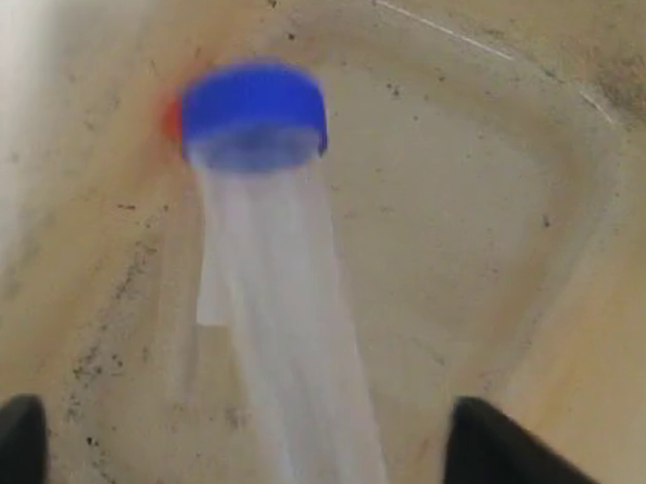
So how far away from us is the spot at pixel (x=623, y=258) in this picture? A rough figure will do.
The spot at pixel (x=623, y=258) is at a depth of 26 centimeters.
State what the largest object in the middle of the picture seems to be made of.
It seems to be made of plastic.
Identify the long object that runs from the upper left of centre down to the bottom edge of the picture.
It is a clear tube with a blue cap.
How far from the camera would you say the blue-capped tube located at (x=287, y=376) is? A rough figure will do.
In camera coordinates, the blue-capped tube located at (x=287, y=376) has a depth of 27 centimeters.
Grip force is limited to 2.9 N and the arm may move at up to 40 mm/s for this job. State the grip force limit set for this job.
2.9 N
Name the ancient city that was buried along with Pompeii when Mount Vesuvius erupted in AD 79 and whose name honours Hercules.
Herculaneum
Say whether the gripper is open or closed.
It is open.
Where along the depth axis is the spot at pixel (x=349, y=261), counting from the camera? A rough figure will do.
The range from the camera to the spot at pixel (x=349, y=261) is 28 centimeters.
